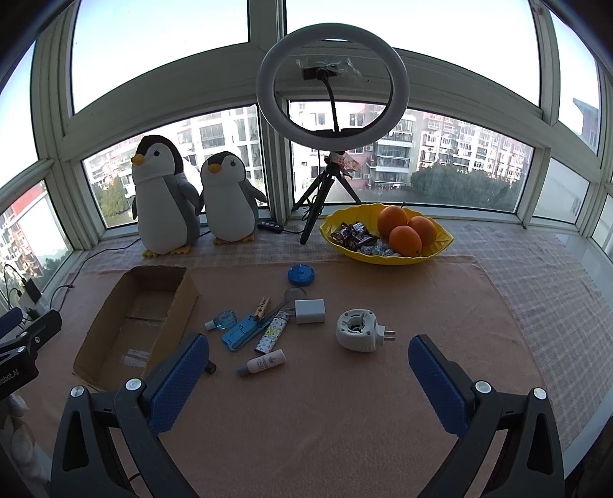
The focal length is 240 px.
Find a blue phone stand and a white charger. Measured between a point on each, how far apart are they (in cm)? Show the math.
Blue phone stand: at (241, 331), depth: about 35.8 cm
White charger: at (310, 311), depth: about 36.6 cm
Difference across the image: about 11.5 cm
Depth difference = 36.6 - 35.8 = 0.8 cm
Straight-line distance = sqrt(difference across the image^2 + depth difference^2) = sqrt(11.5^2 + 0.8^2) = 11.5 cm
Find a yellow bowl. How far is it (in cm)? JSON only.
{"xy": [438, 247], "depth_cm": 47.9}
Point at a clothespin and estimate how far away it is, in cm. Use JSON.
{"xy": [261, 308], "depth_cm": 37.7}
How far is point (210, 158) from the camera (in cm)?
44.7
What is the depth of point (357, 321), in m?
0.331
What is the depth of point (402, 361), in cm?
31.2
